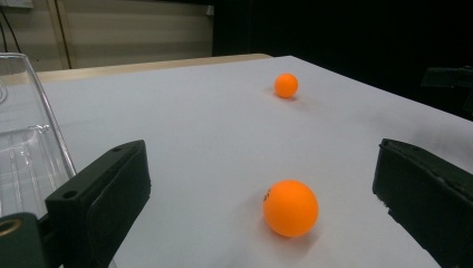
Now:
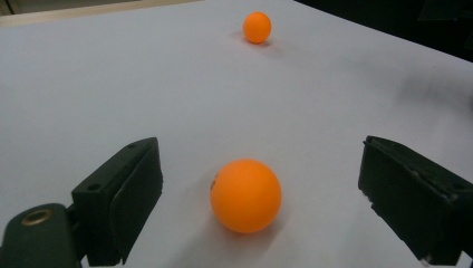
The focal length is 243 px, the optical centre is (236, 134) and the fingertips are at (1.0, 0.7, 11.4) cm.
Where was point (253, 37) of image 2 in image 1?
[283, 93]
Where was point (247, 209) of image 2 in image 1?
[294, 214]
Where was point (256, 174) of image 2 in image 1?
[300, 190]
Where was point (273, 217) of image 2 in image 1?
[312, 226]
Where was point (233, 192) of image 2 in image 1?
[284, 201]
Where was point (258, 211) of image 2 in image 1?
[302, 217]
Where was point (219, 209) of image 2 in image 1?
[270, 216]
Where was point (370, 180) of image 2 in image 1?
[387, 184]
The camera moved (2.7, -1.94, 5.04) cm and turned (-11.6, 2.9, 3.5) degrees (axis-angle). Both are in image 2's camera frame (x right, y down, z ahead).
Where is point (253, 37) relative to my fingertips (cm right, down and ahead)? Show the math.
In image 1: (283, 93)
Lens distortion: small
Corrected for the turn = (283, 93) rotated by (11.6, -2.9, -3.5) degrees = (268, 38)
Shift in x = 268 - 253 = 15 px
Pixels from centre = 268 - 236 = 32 px
Depth = (focal length × move right - pixels from centre × move ahead) / shift = (243 × 2.7 - 32 × 5.04) / 15 = (656.1 - 161.28) / 15 = 494.82 / 15 = 33.0 cm
Right of the camera = (x - centre x) × depth / focal length = (253 - 236) × 33.0 / 243 = 2.3 cm
Down from the camera = (y - centre y) × depth / focal length = (37 - 134) × 33.0 / 243 = -13.2 cm
Offset = (right, down, depth) - fingertips = (2.3, -13.2, 33.0) - (1.0, 0.7, 11.4) = (1.3, -13.9, 21.6) cm
Is that point where the fingertips would close? no
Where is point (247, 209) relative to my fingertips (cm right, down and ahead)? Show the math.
In image 1: (294, 214)
Lens distortion: small
Corrected for the turn = (294, 214) rotated by (11.6, -2.9, -3.5) degrees = (282, 159)
Shift in y = 159 - 209 = -50 px
Pixels from centre = 159 - 134 = 25 px
Depth = (focal length × move down - pixels from centre × move ahead) / shift = (243 × (-1.94) - 25 × 5.04) / (-50) = (-471.42 - 126) / (-50) = -597.42 / (-50) = 11.9 cm
Right of the camera = (x - centre x) × depth / focal length = (247 - 236) × 11.9 / 243 = 0.5 cm
Down from the camera = (y - centre y) × depth / focal length = (209 - 134) × 11.9 / 243 = 3.7 cm
Offset = (right, down, depth) - fingertips = (0.5, 3.7, 11.9) - (1.0, 0.7, 11.4) = (-0.5, 3.0, 0.5) cm
Is that point where the fingertips would close? no
